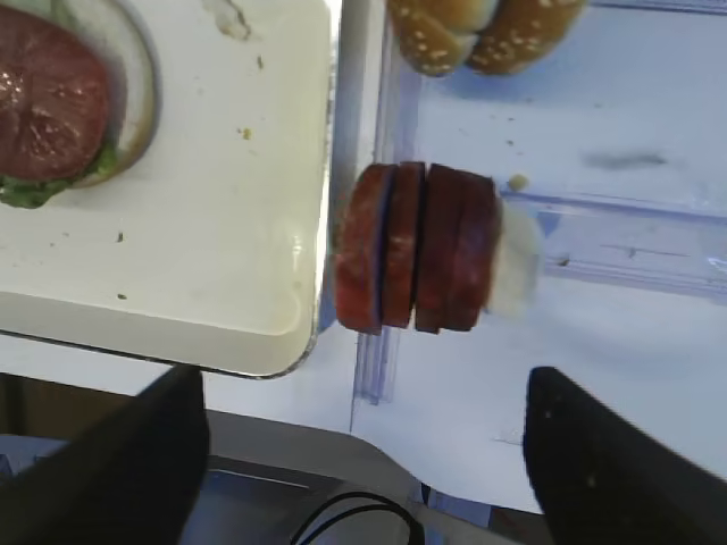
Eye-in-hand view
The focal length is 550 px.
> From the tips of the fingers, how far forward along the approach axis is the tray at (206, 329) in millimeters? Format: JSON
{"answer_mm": 140}
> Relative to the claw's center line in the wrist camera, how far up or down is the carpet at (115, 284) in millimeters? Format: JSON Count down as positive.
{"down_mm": null}
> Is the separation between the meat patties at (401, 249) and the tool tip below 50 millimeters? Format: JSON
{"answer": false}
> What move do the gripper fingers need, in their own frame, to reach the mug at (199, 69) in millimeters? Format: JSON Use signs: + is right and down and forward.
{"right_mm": null, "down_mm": null, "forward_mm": null}
